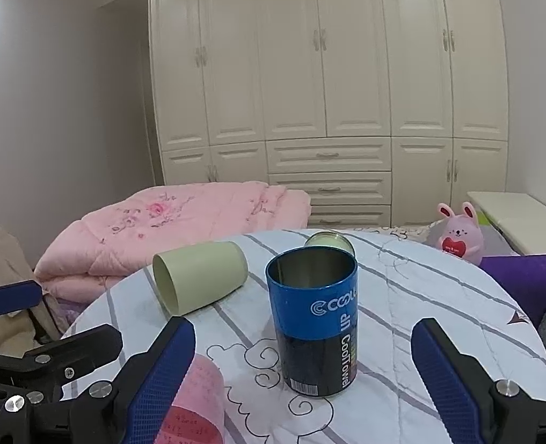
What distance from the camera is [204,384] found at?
209mm

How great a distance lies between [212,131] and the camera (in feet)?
7.209

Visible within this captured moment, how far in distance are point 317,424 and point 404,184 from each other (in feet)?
6.522

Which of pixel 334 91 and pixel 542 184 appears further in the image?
pixel 334 91

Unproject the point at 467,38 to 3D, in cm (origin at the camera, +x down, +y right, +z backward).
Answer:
(-116.7, 117.1, -156.5)

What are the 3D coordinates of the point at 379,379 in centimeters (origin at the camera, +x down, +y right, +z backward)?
(13.3, 8.8, -24.8)

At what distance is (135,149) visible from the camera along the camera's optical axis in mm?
3486

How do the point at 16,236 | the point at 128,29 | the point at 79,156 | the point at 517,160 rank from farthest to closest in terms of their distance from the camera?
the point at 128,29 → the point at 79,156 → the point at 16,236 → the point at 517,160

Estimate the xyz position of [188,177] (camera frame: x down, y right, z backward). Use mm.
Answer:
(-322, -617, -2359)

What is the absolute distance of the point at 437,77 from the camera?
1711mm

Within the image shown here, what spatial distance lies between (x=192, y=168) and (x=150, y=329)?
6.841 feet

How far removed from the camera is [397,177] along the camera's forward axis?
1988mm

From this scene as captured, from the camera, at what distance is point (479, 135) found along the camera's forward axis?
1.752 m

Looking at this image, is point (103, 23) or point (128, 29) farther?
point (128, 29)

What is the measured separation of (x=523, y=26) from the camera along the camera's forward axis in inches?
47.37

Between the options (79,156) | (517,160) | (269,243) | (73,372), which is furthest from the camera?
(79,156)

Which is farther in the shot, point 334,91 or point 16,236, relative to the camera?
point 16,236

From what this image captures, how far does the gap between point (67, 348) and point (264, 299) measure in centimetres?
29.5

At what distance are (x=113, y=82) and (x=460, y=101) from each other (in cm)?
323.1

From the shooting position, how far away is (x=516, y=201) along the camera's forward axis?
1357 millimetres

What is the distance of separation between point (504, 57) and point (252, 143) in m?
1.780

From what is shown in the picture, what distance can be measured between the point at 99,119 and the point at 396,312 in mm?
3389

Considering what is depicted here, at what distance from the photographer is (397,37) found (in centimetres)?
169.4
